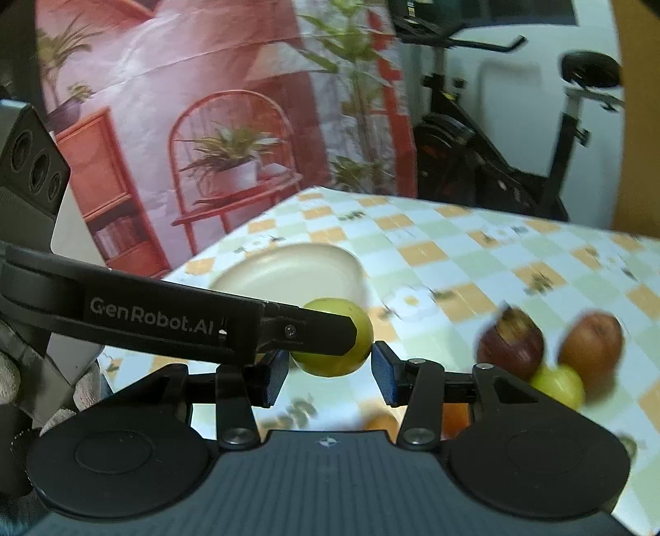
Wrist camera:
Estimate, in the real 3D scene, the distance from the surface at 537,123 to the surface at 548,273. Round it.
104 cm
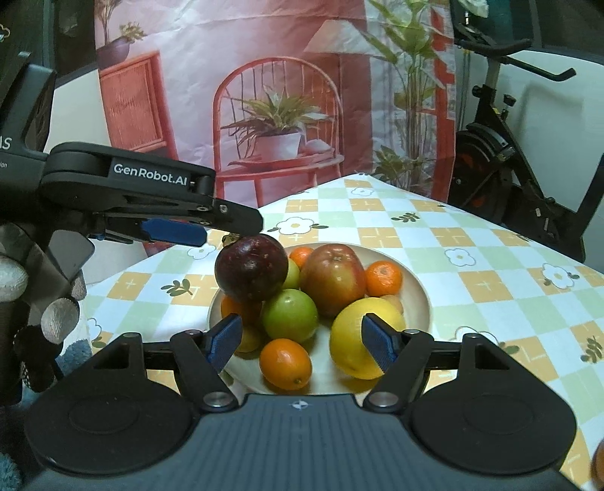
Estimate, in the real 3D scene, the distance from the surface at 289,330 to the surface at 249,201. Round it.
74 cm
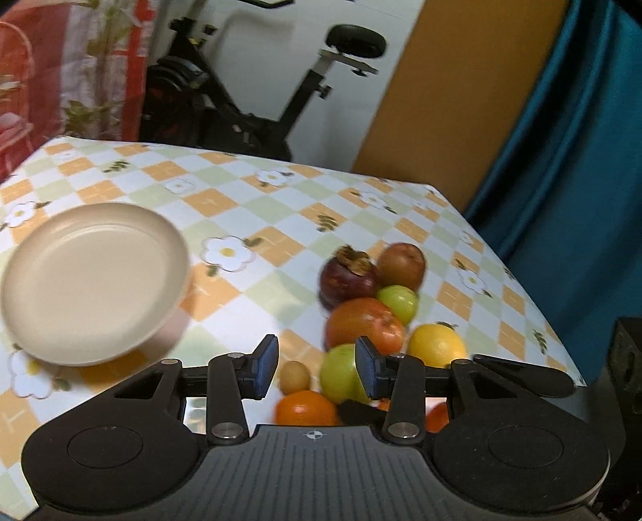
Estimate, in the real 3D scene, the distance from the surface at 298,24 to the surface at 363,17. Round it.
27 cm
